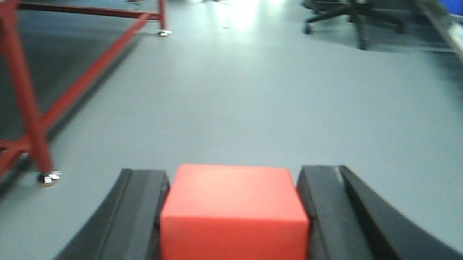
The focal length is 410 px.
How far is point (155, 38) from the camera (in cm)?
259.3
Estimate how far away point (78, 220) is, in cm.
135.4
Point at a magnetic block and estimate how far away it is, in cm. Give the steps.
Pixel: (234, 221)
Opposite edges: (161, 230), (307, 230)
Apparent span = 307 - 161 = 146 px
Actual span ≈ 3.2 cm
Distance = focal length × actual span / apparent span = 410 × 3.2 / 146 = 9.0 cm
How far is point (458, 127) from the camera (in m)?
1.790
